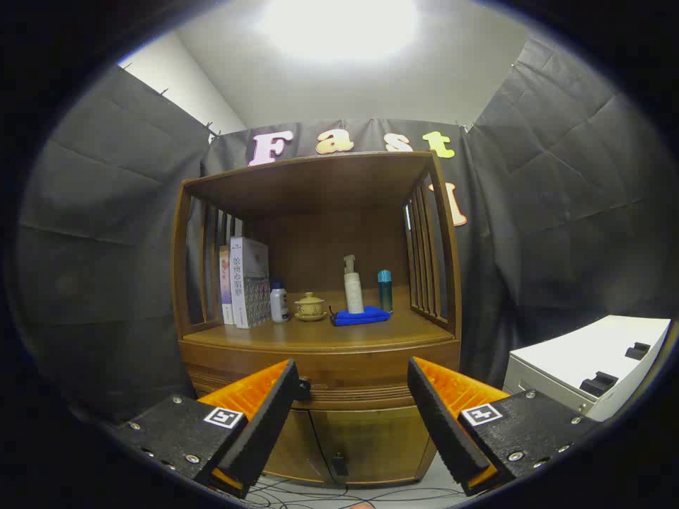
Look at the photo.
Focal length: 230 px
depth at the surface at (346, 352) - 13 in
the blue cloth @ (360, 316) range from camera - 20 in
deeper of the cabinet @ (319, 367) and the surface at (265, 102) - The surface at (265, 102)
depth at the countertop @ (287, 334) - 18 in
